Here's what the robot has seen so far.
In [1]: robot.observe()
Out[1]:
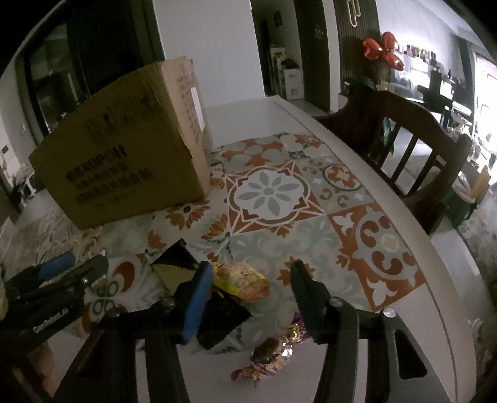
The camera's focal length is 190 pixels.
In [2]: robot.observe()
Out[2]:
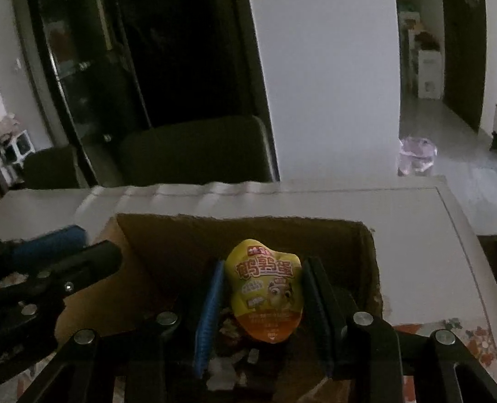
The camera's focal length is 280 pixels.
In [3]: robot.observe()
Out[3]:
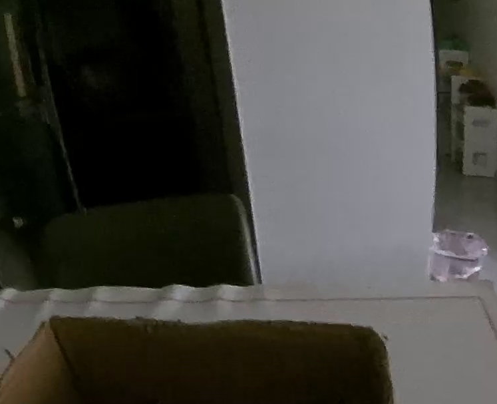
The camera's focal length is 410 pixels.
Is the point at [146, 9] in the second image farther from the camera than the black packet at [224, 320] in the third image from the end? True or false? True
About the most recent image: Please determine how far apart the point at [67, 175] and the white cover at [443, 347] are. 150.1 cm
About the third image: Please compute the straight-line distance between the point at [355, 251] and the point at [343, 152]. 34.7 cm
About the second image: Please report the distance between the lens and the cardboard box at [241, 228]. 22.0 cm
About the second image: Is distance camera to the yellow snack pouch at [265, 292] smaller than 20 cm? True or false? True
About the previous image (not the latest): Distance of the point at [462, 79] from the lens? 199.1 cm
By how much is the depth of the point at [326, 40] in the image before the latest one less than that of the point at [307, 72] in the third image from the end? 138.9 cm
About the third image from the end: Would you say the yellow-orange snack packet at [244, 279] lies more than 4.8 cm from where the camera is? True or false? True
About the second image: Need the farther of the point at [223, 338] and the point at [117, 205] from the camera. The point at [117, 205]
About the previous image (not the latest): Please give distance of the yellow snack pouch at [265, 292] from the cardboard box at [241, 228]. 11.3 cm
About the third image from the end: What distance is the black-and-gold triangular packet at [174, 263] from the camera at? 14.1 cm
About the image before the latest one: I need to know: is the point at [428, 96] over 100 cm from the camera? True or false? True
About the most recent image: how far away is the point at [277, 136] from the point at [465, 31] 313.5 cm
